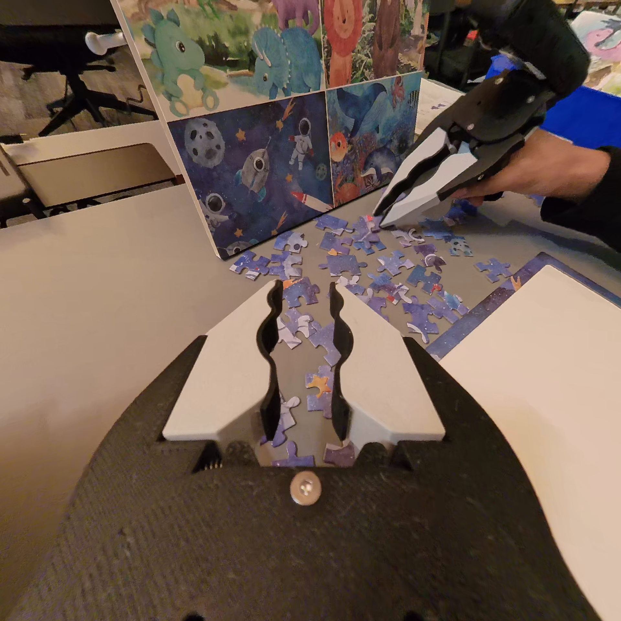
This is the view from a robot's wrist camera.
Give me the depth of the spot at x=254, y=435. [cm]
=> 7.0
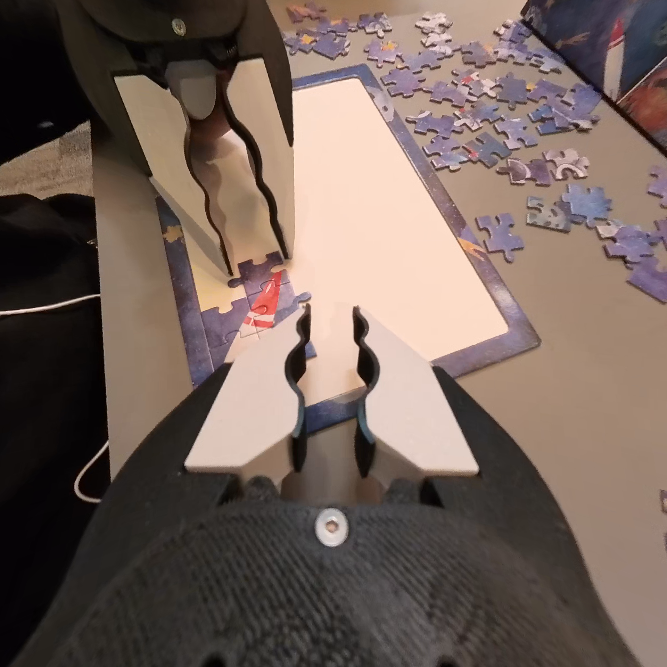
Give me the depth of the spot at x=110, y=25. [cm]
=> 12.0
